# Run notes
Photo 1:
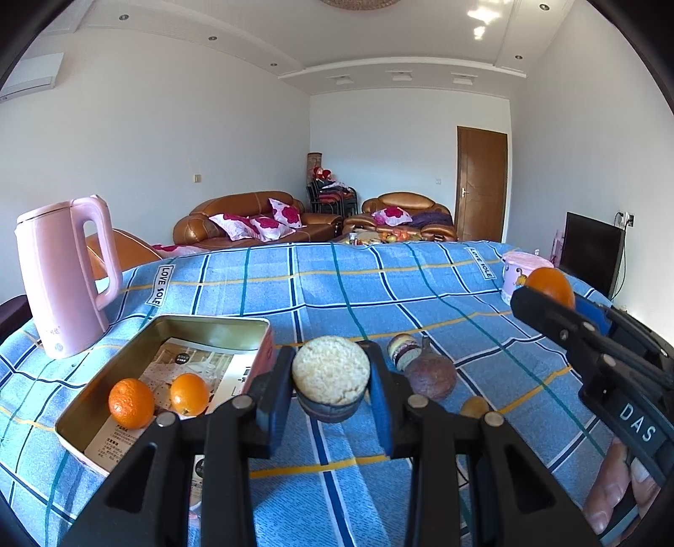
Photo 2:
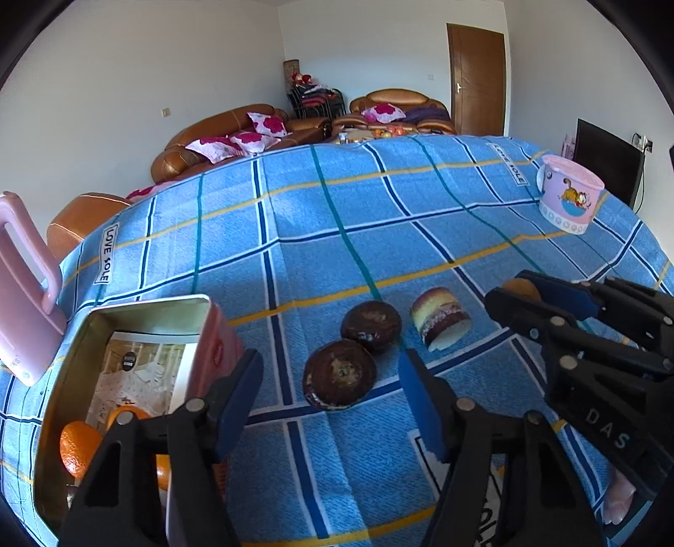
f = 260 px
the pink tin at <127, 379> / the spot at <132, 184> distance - 2.37 m.
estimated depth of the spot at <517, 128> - 2.46 m.
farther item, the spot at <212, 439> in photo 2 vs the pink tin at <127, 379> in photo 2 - The pink tin at <127, 379> in photo 2.
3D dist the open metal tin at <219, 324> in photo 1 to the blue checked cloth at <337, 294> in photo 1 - 0.18 m.
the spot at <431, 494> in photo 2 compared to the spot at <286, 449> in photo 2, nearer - The spot at <431, 494> in photo 2.
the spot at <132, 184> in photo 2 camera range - 1.63 m.
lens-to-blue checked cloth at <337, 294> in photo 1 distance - 0.39 m.
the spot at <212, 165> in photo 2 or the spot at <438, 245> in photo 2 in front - The spot at <438, 245> in photo 2.
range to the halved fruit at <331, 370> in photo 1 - 0.10 m.
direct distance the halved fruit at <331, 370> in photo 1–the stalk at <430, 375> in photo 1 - 0.12 m.
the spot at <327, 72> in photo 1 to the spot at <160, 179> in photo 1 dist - 2.89 m.
